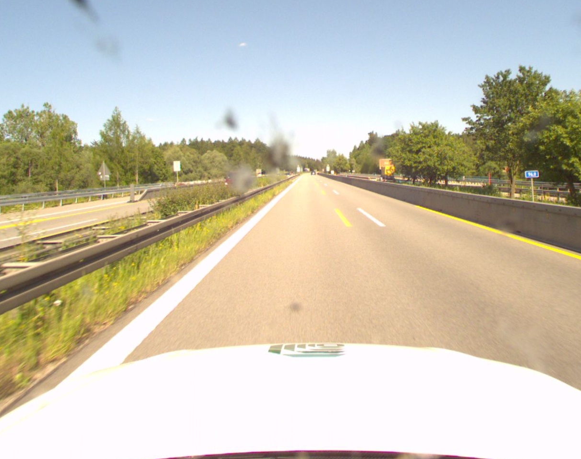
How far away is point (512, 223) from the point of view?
11.0 metres

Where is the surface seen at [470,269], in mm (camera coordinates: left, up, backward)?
(-2671, -565, -6971)

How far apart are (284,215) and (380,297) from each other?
10.6 metres

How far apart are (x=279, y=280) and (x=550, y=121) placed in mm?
18085

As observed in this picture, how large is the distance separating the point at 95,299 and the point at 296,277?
2798 mm

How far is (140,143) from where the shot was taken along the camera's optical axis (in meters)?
57.6

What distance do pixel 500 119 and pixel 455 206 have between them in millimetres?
15140

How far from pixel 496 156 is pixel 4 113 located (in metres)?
80.2

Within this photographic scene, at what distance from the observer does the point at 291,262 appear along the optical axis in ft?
26.1

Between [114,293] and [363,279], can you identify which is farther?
[363,279]

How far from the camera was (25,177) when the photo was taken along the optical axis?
6221cm

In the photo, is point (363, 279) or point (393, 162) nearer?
point (363, 279)

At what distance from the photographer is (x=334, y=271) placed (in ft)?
23.4

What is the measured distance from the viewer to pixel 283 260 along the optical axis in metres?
8.05

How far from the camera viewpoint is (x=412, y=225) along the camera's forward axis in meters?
12.6

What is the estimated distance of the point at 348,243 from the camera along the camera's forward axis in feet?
31.8

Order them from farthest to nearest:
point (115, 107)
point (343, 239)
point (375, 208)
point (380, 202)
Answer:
point (115, 107), point (380, 202), point (375, 208), point (343, 239)

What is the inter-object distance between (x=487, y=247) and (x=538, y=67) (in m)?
23.1

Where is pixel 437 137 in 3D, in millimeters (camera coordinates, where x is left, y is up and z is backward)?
(-14610, 9047, -45056)

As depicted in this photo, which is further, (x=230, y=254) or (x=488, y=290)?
(x=230, y=254)

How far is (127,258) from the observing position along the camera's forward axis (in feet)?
23.9

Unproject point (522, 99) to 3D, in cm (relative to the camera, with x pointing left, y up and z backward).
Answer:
(-1339, 739, -2576)

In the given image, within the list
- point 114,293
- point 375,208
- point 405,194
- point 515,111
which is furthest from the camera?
point 515,111
